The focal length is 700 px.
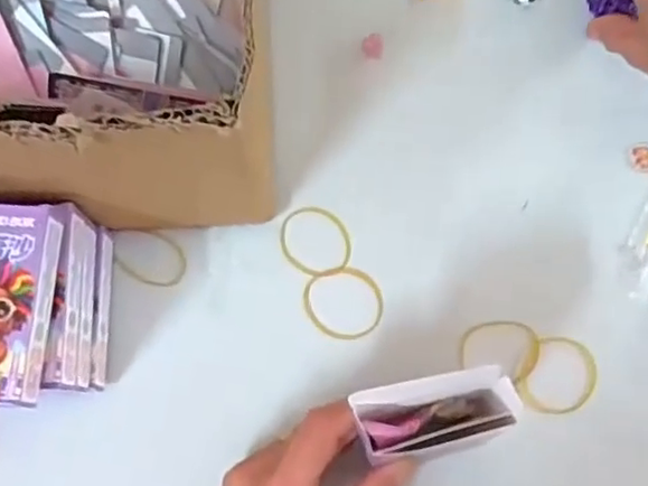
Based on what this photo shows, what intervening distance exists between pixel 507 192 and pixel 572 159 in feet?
0.146

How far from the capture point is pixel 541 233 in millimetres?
426

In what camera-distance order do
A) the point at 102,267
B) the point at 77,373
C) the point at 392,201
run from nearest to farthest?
the point at 77,373 < the point at 102,267 < the point at 392,201

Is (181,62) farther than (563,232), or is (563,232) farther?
(563,232)

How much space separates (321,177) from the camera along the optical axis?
0.433 metres

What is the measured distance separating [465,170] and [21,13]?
0.266m

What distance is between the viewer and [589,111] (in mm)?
438

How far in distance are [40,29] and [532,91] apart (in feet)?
0.953

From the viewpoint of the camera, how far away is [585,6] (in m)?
0.448

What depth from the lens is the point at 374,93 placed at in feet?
1.461

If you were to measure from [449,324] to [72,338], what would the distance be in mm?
212

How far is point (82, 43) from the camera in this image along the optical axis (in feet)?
1.186

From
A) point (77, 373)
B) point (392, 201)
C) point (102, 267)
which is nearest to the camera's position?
point (77, 373)

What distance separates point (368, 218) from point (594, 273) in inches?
5.40

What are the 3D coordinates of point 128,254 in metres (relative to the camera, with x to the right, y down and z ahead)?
(-0.116, 0.007, 0.414)

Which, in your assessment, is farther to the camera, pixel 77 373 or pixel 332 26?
pixel 332 26

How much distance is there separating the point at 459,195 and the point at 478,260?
1.67 inches

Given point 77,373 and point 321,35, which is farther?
point 321,35

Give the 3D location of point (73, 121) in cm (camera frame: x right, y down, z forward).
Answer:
(-9.5, -4.6, 26.5)

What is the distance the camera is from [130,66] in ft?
1.207

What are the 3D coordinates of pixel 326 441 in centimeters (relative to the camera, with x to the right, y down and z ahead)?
(0.1, 9.2, 32.6)

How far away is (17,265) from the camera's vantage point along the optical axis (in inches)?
12.46

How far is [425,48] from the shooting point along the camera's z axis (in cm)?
45.2
